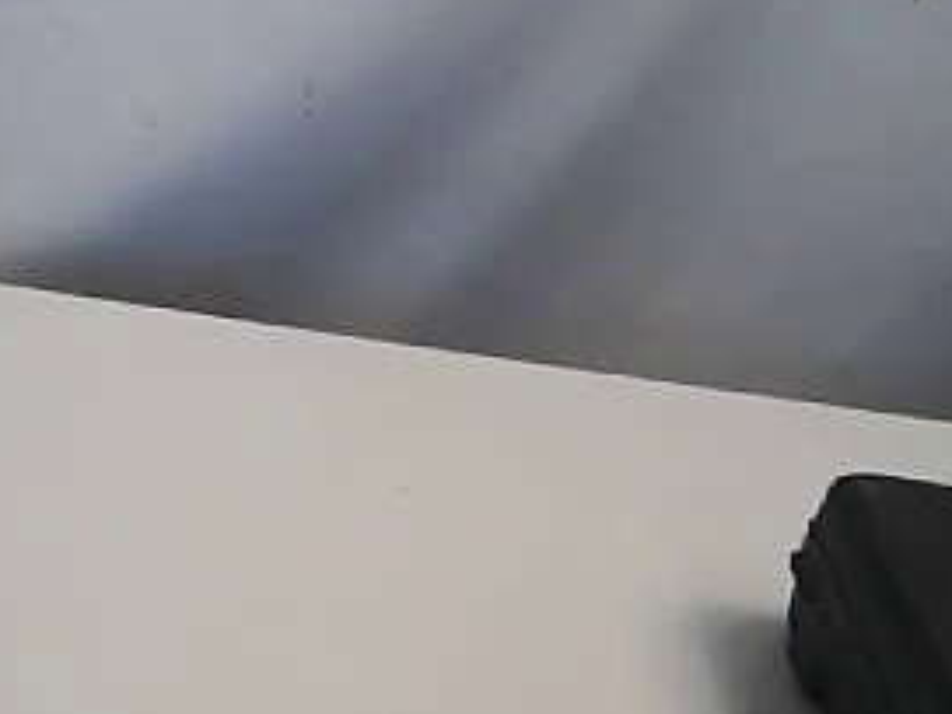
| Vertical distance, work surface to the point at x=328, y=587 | 0.0 cm |
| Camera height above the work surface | 27.6 cm |
